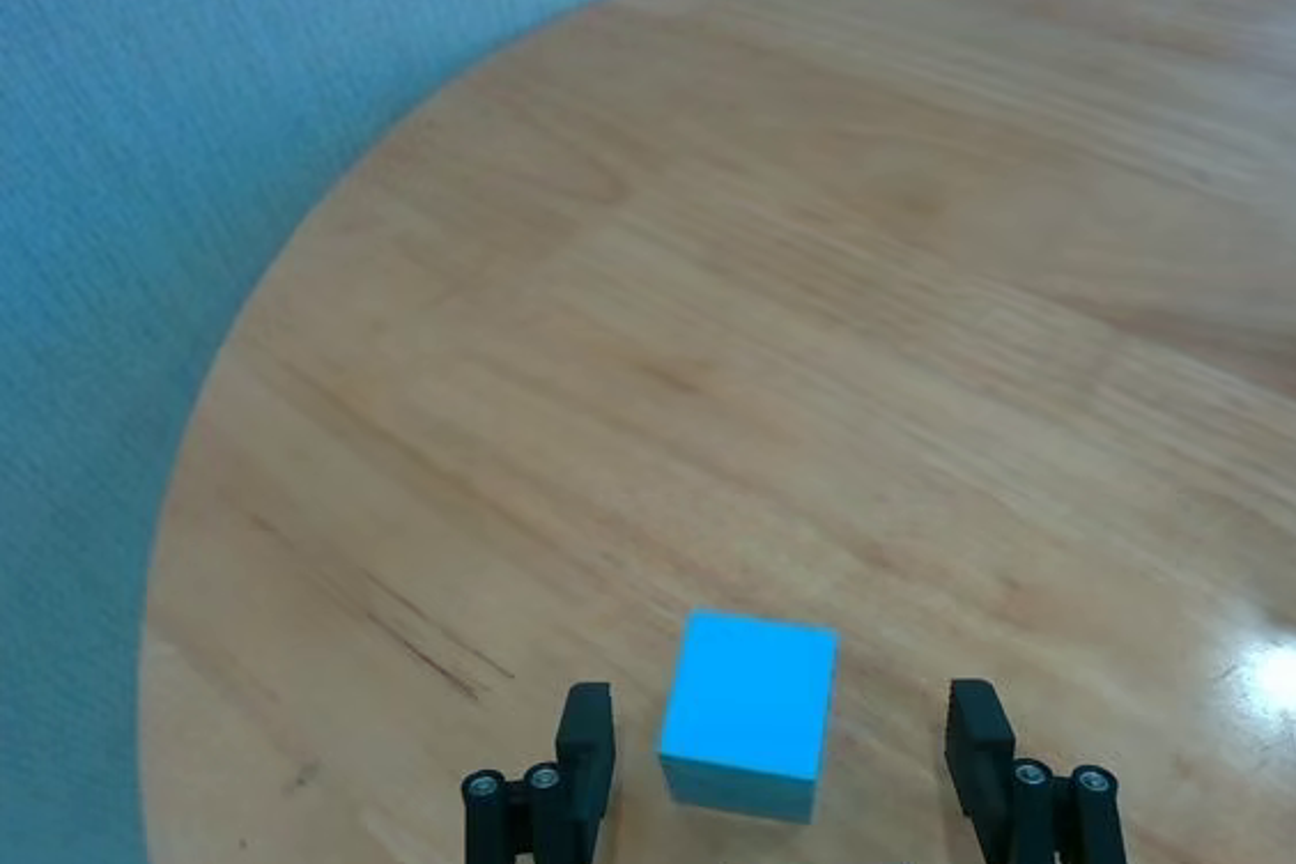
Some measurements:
Query: Determine whether the loose blue block is narrower than 0.05m. Reply YES or NO.
Result: YES.
